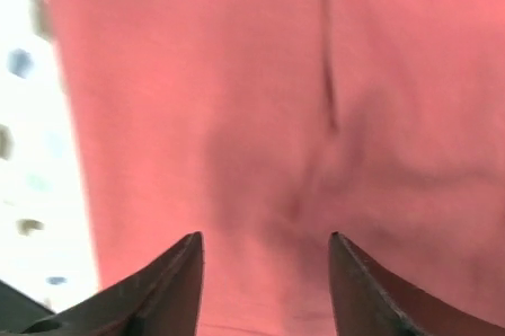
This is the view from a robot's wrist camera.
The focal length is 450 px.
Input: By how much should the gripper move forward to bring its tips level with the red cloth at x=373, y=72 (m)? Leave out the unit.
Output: 0.051
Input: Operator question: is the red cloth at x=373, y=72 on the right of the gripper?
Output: Yes
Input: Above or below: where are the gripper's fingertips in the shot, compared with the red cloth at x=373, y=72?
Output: Below
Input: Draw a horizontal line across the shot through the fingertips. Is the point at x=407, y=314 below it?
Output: Yes
